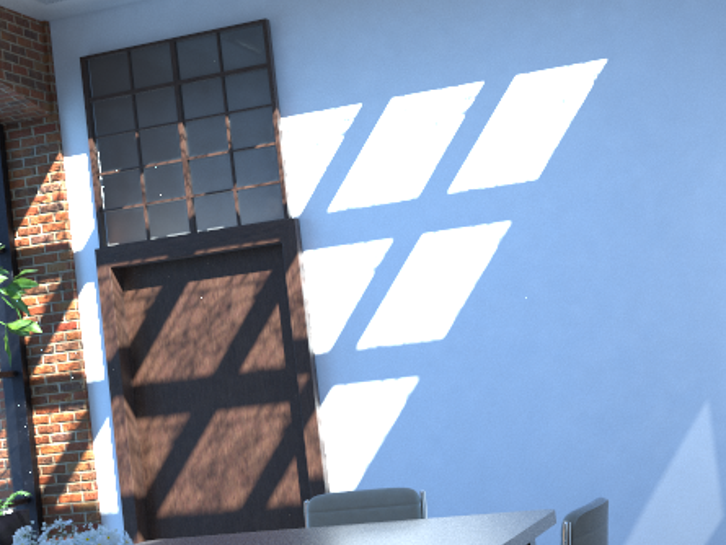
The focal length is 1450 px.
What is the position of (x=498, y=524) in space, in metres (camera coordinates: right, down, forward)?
(0.50, 0.94, 5.38)

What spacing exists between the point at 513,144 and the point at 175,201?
7.21 feet

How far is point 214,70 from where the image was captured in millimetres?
9175

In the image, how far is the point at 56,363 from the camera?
9448 mm

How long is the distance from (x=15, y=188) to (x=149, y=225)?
1.03 meters

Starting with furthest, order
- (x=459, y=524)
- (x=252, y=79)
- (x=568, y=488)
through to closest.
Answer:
(x=252, y=79)
(x=568, y=488)
(x=459, y=524)

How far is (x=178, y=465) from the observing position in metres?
9.27

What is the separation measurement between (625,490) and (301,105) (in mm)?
3053

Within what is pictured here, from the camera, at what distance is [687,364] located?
826 cm

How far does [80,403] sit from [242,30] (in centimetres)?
264

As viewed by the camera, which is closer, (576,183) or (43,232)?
(576,183)

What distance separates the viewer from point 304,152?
9.02 meters

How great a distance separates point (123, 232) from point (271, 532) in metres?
3.78

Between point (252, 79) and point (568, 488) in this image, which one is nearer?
point (568, 488)

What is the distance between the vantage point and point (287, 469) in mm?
9045

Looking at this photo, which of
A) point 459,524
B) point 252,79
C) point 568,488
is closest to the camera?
point 459,524

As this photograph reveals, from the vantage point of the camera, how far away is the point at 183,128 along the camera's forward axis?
9.22 meters

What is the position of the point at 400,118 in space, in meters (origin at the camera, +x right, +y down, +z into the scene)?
(0.23, -0.94, 8.83)

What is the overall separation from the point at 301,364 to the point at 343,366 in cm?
26

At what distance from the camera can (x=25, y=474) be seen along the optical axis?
9402 mm

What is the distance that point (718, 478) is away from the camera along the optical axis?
8.19m

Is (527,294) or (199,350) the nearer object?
(527,294)

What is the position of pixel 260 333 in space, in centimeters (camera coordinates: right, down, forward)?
(-65, 39, 913)
